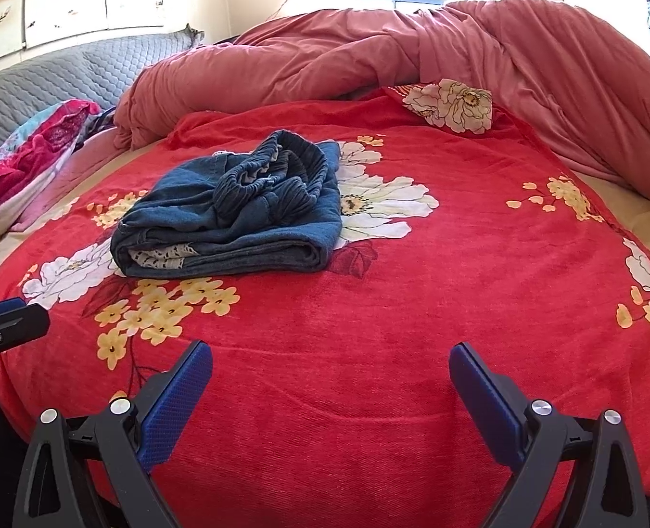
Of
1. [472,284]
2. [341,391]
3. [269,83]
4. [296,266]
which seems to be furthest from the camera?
[269,83]

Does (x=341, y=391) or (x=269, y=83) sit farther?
(x=269, y=83)

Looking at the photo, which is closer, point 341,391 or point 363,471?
point 363,471

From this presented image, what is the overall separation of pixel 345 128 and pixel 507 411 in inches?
19.86

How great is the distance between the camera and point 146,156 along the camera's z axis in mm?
539

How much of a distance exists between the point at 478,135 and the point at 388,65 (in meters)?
0.231

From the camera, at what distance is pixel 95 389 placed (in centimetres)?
12.3

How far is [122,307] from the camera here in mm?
172

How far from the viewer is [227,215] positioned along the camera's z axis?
0.202 metres

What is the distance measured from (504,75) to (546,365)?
21.27 inches

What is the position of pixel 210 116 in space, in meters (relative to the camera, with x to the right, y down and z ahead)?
(-0.268, -0.341, 0.585)

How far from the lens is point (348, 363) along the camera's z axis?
130mm

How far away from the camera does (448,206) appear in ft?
0.816

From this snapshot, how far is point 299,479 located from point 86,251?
33.3 centimetres

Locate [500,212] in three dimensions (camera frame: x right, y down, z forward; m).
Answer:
(0.160, -0.047, 0.234)

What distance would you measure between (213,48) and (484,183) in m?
0.712

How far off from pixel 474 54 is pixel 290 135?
449mm

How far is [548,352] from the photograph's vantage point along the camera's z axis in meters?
0.112

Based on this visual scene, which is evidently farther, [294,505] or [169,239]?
[169,239]

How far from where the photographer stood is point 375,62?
1.527 feet

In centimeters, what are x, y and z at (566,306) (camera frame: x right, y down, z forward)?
(14.2, 2.6, 13.0)

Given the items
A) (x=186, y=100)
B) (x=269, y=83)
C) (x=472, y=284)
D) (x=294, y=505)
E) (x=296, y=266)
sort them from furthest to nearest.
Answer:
1. (x=186, y=100)
2. (x=269, y=83)
3. (x=296, y=266)
4. (x=472, y=284)
5. (x=294, y=505)

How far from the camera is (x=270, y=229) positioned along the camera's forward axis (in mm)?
205
